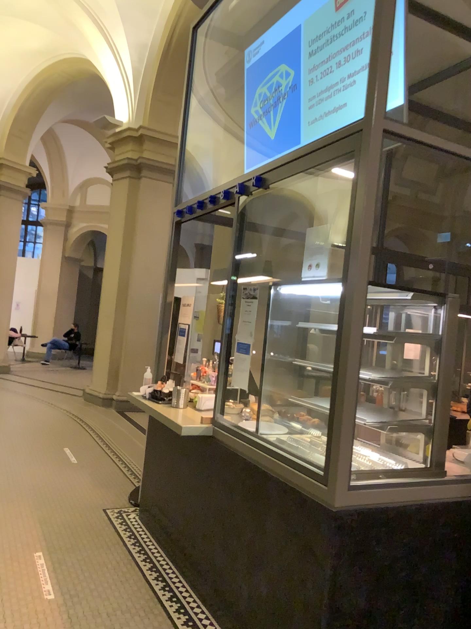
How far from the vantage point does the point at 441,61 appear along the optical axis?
301cm

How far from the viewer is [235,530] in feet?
9.07

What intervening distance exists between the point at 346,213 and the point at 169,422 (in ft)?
5.81

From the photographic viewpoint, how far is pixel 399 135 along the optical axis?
229cm

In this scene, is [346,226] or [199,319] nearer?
[346,226]

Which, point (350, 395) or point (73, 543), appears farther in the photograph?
point (73, 543)

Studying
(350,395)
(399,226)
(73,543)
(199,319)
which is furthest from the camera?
(199,319)

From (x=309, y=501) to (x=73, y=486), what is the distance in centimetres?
312

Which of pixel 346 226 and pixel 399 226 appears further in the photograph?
pixel 399 226

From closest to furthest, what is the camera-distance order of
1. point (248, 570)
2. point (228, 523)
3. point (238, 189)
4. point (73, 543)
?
point (248, 570), point (228, 523), point (238, 189), point (73, 543)

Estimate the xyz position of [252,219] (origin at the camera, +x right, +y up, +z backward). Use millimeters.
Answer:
(127, 625, -3684)

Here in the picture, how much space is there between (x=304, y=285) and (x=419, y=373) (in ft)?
2.49

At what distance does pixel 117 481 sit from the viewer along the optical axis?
491 centimetres

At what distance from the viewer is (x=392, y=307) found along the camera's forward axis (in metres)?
2.97

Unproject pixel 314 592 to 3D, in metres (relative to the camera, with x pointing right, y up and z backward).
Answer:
(0.32, -1.15, -2.13)

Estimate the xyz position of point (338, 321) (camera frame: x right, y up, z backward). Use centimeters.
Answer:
(43, -6, -217)

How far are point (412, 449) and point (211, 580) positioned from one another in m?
1.35

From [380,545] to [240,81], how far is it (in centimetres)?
361

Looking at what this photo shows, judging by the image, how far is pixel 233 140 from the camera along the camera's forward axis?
4340 mm

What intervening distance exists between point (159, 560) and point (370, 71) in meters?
3.14

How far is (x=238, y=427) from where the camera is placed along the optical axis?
318cm

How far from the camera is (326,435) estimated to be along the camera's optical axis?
2.21 m

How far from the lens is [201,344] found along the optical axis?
4164 mm
